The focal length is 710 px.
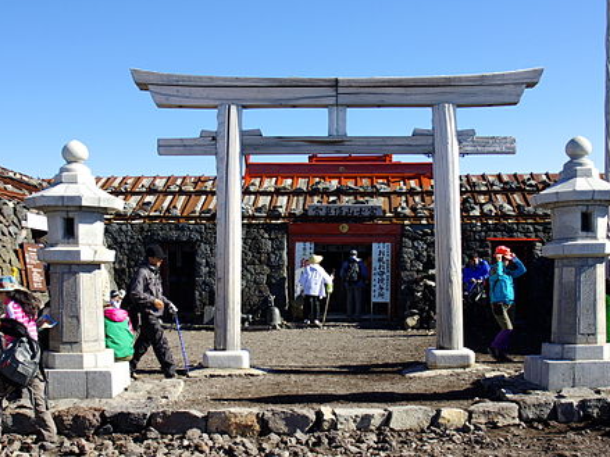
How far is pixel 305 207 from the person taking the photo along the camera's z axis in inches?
684

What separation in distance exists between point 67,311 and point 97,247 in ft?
2.38

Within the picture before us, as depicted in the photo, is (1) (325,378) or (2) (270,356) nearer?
(1) (325,378)

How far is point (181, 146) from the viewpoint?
32.2ft

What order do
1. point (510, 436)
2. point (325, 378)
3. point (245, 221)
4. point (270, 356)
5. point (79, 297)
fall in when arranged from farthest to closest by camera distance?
point (245, 221) → point (270, 356) → point (325, 378) → point (79, 297) → point (510, 436)

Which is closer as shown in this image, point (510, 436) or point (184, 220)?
point (510, 436)

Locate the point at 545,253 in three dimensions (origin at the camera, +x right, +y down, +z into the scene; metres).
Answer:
(2.62, 0.27, 7.69)

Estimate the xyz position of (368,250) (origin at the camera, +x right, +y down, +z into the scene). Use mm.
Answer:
(1926, 667, 21413)

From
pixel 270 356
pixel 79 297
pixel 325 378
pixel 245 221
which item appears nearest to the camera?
pixel 79 297

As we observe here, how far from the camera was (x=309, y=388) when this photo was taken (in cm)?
819

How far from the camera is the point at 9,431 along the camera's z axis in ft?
21.1

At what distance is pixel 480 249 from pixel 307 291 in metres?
4.16

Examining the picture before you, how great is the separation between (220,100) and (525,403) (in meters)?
5.55

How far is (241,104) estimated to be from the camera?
31.7 ft

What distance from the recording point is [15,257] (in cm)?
1361

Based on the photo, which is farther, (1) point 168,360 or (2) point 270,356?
(2) point 270,356

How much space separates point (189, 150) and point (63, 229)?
2.69 metres

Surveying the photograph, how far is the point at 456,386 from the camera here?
26.4 feet

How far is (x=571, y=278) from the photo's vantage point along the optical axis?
739 cm

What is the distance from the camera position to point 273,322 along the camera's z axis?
53.1ft

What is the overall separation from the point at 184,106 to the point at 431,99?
3356mm

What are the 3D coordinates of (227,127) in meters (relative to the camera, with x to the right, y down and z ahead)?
(-1.04, -1.35, 9.53)

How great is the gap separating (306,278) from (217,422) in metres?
9.81
